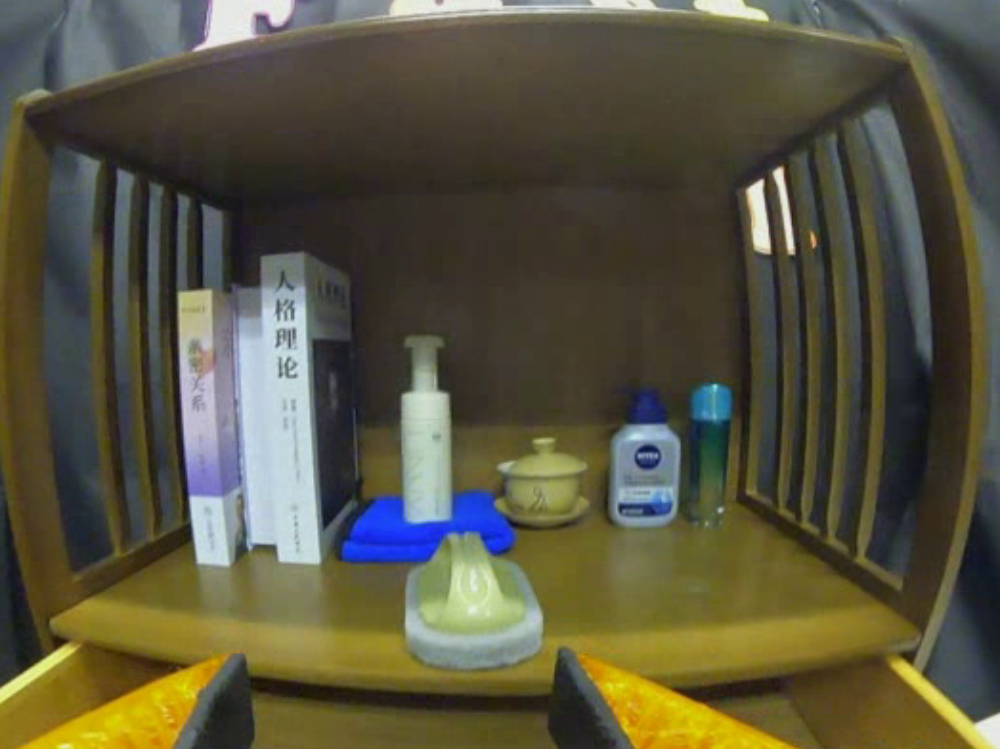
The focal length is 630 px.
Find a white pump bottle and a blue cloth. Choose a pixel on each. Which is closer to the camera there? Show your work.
White pump bottle: pixel (425, 438), depth ≈ 52.2 cm
Blue cloth: pixel (383, 539), depth ≈ 46.5 cm
Compare the depths: 46.5 < 52.2
Closer: blue cloth
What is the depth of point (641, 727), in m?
0.104
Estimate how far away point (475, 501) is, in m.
0.580
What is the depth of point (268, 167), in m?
0.481
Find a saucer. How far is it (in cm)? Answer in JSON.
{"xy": [578, 511], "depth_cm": 52.8}
